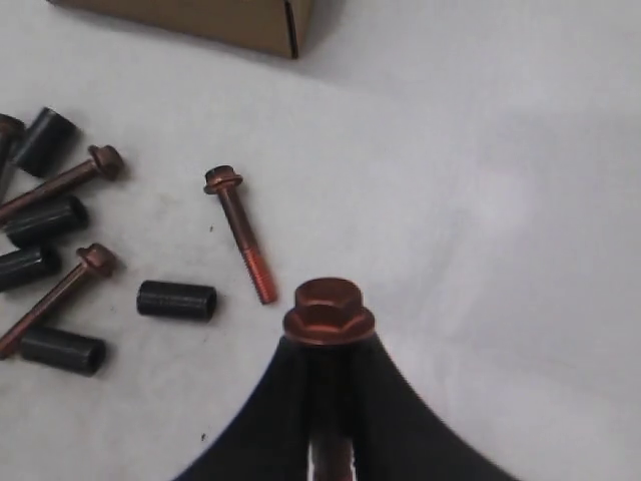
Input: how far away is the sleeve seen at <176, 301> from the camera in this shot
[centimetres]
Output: 22.5
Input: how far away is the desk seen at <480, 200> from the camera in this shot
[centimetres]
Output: 24.6
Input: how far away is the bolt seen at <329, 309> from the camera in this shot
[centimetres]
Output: 9.9
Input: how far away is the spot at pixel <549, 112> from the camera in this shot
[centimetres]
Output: 25.4
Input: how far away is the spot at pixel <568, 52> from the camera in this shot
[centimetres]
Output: 26.1
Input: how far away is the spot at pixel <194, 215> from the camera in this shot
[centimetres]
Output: 25.0
